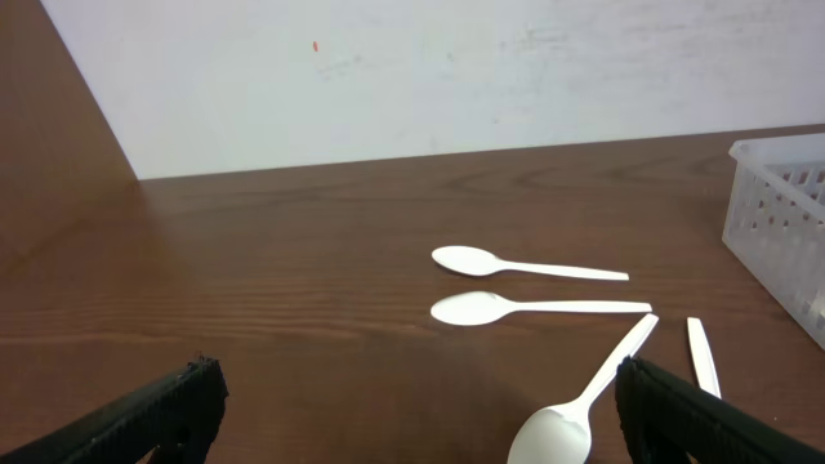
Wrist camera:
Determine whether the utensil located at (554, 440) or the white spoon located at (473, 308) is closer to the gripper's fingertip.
utensil

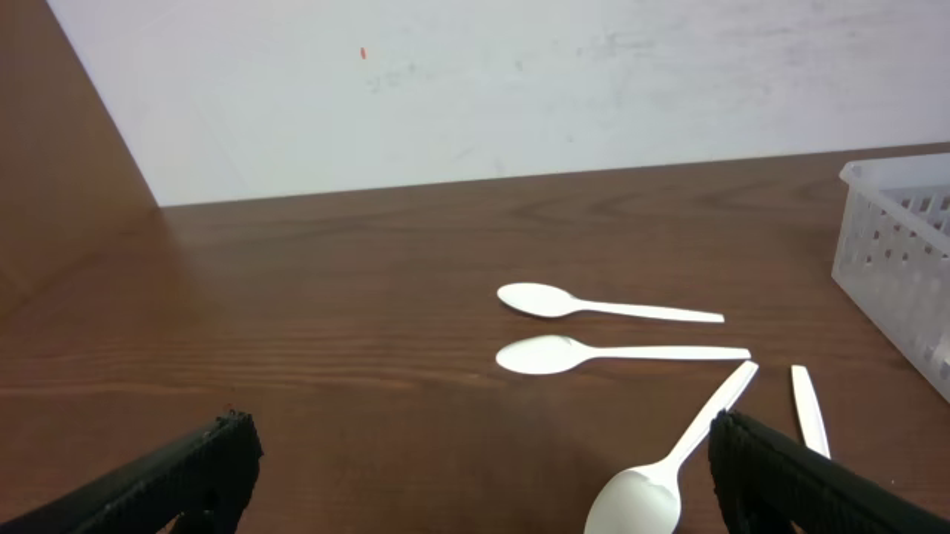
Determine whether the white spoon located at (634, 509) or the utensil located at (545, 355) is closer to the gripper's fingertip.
white spoon

